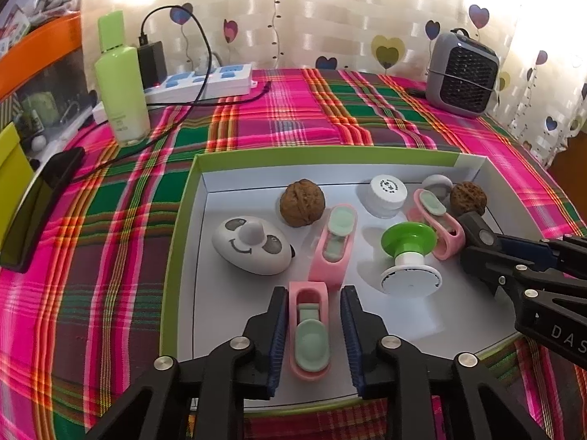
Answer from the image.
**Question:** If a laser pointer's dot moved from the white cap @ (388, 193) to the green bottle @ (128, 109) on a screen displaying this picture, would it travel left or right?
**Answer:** left

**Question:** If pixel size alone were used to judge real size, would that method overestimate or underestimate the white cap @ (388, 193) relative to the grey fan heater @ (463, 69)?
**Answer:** overestimate

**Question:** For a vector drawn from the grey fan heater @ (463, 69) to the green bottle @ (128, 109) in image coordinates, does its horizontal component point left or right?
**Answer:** left

